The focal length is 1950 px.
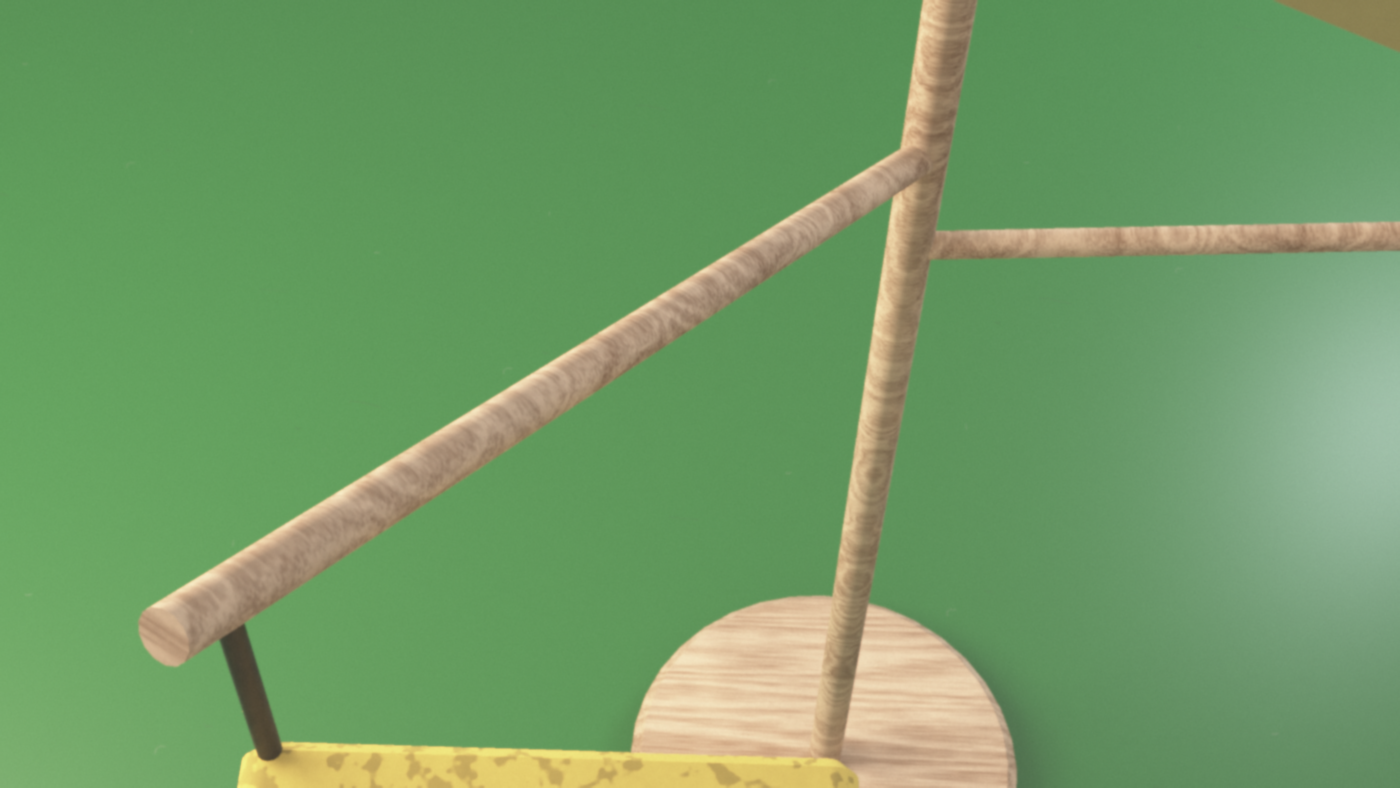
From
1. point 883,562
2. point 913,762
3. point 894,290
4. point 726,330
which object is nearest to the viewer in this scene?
point 894,290

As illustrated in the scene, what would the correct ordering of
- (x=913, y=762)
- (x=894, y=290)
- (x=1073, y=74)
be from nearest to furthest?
(x=894, y=290)
(x=913, y=762)
(x=1073, y=74)

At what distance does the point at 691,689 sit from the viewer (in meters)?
0.577

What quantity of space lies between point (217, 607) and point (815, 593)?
425mm

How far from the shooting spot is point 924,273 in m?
0.392

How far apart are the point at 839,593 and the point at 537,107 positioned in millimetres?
316

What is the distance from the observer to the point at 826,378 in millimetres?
668

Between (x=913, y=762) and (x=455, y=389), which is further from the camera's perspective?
(x=455, y=389)

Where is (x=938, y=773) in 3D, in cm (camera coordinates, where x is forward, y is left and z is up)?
(56.3, -6.9, -10.9)

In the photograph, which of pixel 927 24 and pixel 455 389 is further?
pixel 455 389

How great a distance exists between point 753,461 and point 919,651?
94mm

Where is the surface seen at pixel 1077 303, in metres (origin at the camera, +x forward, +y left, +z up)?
(0.691, -0.134, 0.032)

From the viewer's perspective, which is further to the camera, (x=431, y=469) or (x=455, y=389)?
(x=455, y=389)

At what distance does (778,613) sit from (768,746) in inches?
1.77

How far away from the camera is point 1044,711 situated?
0.591 m

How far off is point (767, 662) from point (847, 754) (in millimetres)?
38

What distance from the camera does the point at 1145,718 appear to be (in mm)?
591

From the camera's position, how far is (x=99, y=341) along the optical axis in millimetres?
669

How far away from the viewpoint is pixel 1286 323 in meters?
0.688

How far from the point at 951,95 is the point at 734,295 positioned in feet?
0.256

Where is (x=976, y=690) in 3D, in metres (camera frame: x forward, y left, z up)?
(0.579, -0.082, -0.088)

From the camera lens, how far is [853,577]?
48.0cm

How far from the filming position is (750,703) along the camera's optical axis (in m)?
0.575
